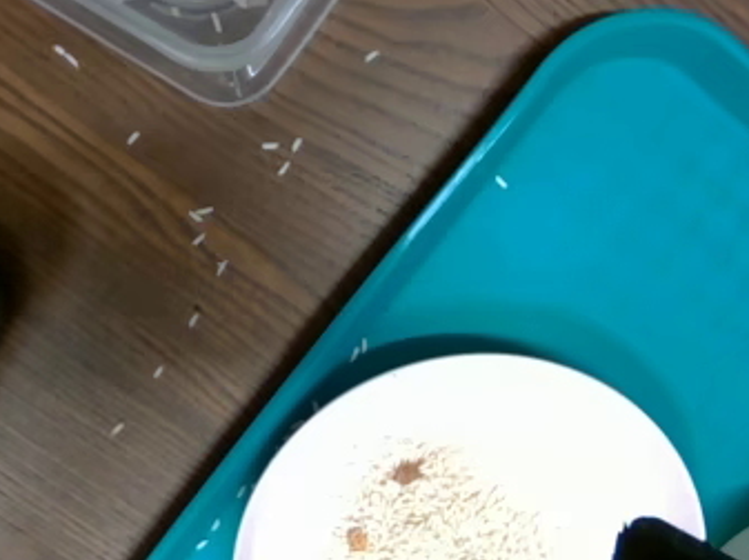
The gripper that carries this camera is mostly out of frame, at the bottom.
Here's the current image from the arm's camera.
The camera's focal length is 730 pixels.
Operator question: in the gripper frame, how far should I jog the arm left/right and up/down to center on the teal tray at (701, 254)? Right 16.8 centimetres, then down 3.8 centimetres.
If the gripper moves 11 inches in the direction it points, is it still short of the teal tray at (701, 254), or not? No.
